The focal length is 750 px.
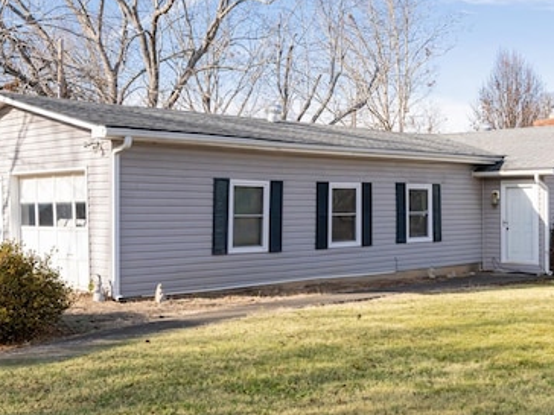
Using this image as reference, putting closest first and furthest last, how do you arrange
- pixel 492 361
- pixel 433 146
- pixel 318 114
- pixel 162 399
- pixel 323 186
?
pixel 162 399 → pixel 492 361 → pixel 323 186 → pixel 433 146 → pixel 318 114

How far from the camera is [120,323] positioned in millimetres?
10410

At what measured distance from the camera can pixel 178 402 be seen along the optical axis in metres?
6.23

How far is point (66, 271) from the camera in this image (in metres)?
13.4

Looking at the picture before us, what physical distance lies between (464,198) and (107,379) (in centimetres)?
1267

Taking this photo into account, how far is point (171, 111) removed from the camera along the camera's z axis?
15295 millimetres

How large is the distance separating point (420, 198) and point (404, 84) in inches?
810

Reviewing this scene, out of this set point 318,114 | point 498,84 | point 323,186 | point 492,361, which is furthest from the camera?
point 498,84

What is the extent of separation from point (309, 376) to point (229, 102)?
28632 mm

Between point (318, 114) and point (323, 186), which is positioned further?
point (318, 114)

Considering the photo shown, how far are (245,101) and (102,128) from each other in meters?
24.0

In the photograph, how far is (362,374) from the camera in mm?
7090

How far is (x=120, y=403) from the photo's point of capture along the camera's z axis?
20.3ft

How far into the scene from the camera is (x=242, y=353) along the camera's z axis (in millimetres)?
8045

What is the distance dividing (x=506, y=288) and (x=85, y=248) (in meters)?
8.14

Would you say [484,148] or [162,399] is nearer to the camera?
[162,399]

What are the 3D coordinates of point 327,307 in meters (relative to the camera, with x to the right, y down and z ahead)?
(0.79, 1.55, 11.79)

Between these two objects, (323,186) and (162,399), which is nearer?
(162,399)

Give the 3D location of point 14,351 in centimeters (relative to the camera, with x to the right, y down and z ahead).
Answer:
(-292, 160, 855)

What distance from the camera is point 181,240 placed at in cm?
1282

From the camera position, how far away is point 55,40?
2673cm

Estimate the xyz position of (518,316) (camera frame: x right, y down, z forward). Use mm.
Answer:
(3385, 1534, 10587)

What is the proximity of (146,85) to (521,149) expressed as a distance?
54.6 feet
